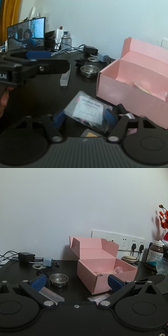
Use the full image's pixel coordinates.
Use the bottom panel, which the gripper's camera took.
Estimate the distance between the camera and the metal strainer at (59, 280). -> 0.282 meters
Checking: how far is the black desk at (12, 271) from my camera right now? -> 0.286 meters
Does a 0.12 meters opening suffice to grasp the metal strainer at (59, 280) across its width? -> Yes
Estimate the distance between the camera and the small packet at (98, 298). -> 0.223 meters
